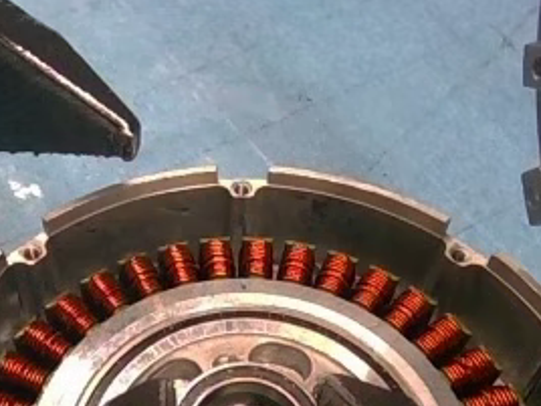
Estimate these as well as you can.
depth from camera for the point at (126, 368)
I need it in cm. About 10.6 cm from the camera.
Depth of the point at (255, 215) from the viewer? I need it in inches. Approximately 4.9 in.
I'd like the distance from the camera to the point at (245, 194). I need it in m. It's roughly 0.123 m from the lens.
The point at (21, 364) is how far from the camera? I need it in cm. Depth: 10.8 cm.
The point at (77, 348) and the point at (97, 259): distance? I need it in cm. ~1.5 cm
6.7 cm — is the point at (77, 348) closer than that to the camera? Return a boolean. False
